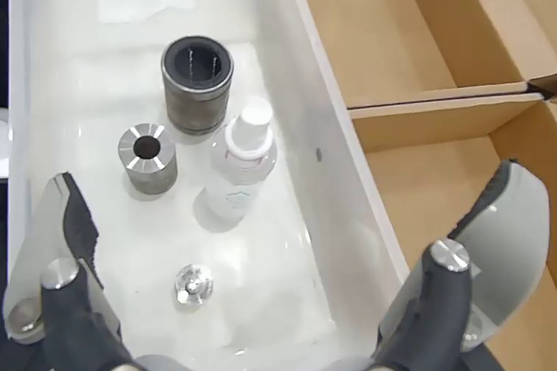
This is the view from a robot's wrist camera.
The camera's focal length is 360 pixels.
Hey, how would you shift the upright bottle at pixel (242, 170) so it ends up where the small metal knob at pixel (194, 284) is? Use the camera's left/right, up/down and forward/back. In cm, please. 3.8 centimeters to the left; 8.4 centimeters down; 5.0 centimeters forward
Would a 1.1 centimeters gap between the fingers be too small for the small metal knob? Yep
